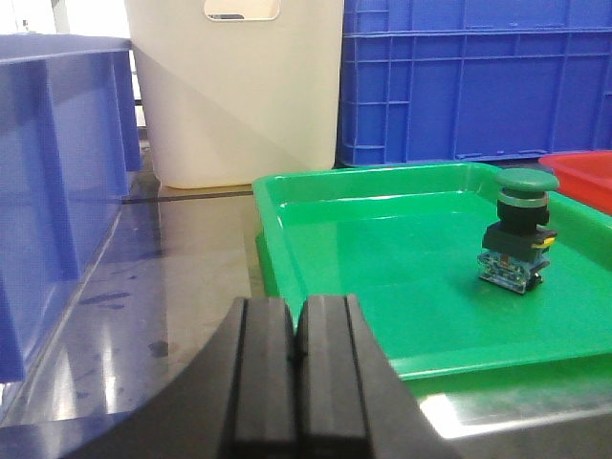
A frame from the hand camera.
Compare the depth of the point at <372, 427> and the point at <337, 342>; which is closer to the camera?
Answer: the point at <372, 427>
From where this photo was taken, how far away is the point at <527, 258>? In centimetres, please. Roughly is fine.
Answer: approx. 30 centimetres
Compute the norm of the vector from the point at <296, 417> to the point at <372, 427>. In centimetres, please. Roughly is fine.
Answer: approx. 1 centimetre
